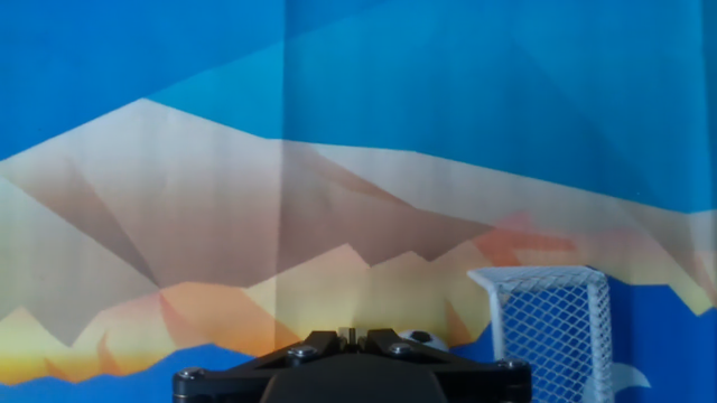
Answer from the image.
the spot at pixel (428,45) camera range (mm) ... 272
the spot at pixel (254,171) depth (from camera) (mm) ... 270
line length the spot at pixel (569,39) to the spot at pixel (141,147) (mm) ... 235
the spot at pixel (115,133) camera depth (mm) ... 274
